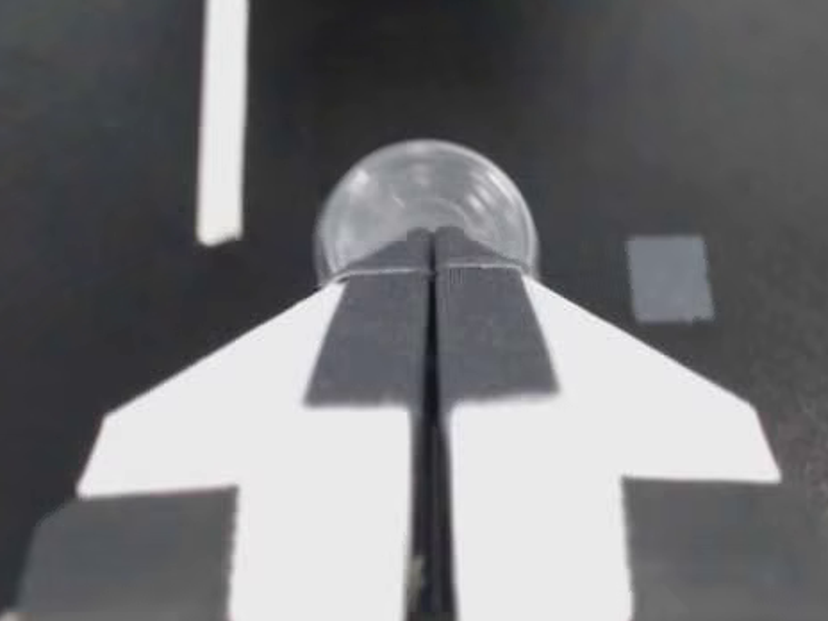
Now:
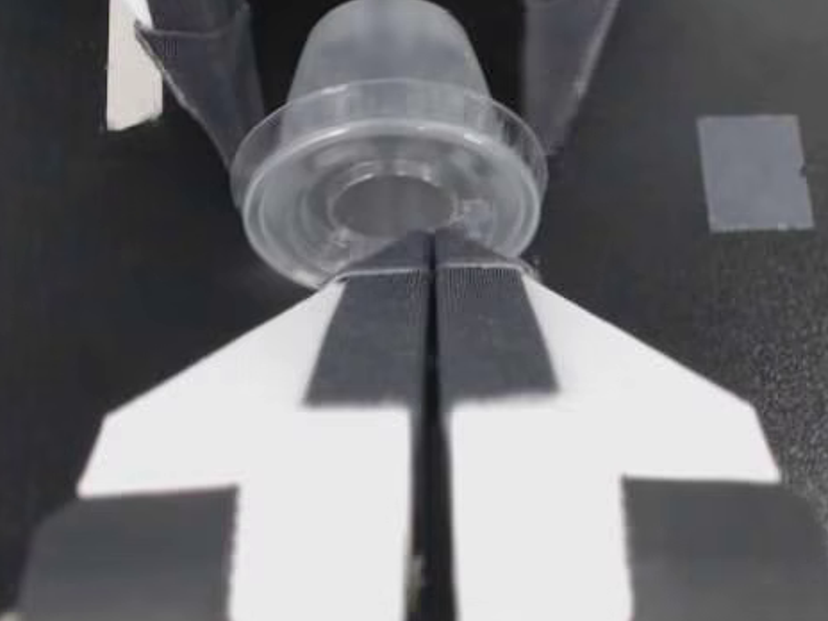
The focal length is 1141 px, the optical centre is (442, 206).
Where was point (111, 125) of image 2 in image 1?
[201, 240]
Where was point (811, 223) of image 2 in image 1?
[711, 316]
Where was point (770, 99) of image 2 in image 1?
[682, 223]
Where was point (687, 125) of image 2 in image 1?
[618, 242]
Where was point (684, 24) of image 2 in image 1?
[619, 168]
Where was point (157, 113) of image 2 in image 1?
[235, 231]
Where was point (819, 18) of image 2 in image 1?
[720, 164]
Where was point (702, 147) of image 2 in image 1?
[631, 259]
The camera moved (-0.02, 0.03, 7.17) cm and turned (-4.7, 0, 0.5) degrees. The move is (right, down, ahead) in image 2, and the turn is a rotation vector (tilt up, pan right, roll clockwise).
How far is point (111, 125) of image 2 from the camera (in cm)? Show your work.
Match in image 1: (201, 240)
Lens distortion: small
Corrected for the turn = (201, 240) rotated by (4.7, 0, -0.5) degrees = (201, 148)
Disparity in x = 201 - 111 = 90 px
Pixels from centre = 201 - 442 = -241 px
Depth = (focal length * move right - pixels from centre * move ahead) / disparity = (1141 * (-0.02) - (-241) * 7.17) / 90 = (-22.82 - (-1727.97)) / 90 = 1705.15 / 90 = 18.9 cm
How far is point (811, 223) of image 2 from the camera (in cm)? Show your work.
Match in image 1: (711, 316)
Lens distortion: small
Corrected for the turn = (711, 316) rotated by (4.7, 0, -0.5) degrees = (710, 220)
Disparity in x = 710 - 811 = -101 px
Pixels from centre = 710 - 442 = 268 px
Depth = (focal length * move right - pixels from centre * move ahead) / disparity = (1141 * (-0.02) - 268 * 7.17) / (-101) = (-22.82 - 1921.56) / (-101) = -1944.38 / (-101) = 19.3 cm
